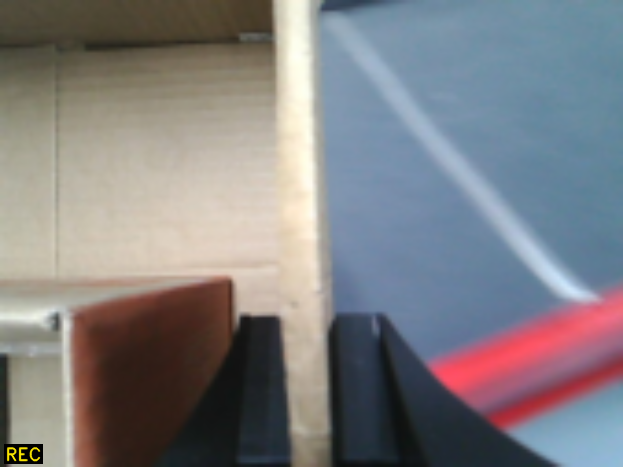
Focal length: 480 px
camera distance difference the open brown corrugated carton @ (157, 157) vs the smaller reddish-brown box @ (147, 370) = 13.9 cm
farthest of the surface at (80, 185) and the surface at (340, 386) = The surface at (80, 185)
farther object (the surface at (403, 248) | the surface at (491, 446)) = The surface at (403, 248)
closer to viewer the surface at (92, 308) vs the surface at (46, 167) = The surface at (92, 308)
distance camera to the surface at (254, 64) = 29.3 cm
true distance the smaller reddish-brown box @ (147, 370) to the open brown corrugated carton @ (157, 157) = 16.8 cm
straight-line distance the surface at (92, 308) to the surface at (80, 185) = 19.2 cm
